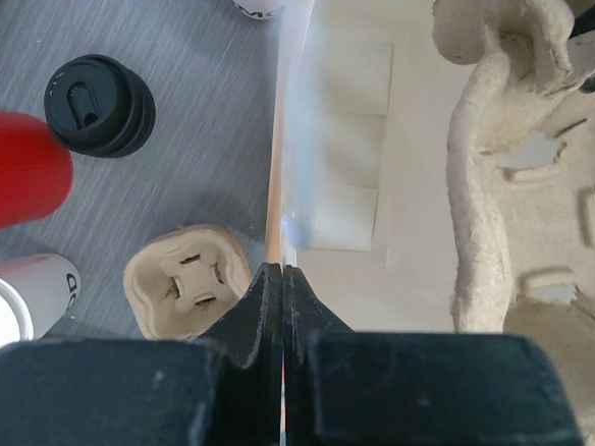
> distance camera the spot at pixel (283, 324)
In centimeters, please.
Estimated at 9.0 cm.
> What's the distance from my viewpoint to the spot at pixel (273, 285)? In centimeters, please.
Estimated at 11.8 cm.
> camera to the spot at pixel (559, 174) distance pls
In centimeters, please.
Depth: 13.5 cm.
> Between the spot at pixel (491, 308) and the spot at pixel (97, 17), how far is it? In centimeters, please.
It's about 41.8 cm.
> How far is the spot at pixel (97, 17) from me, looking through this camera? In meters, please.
Roughly 0.366 m.
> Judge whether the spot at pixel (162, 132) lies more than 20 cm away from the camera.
yep
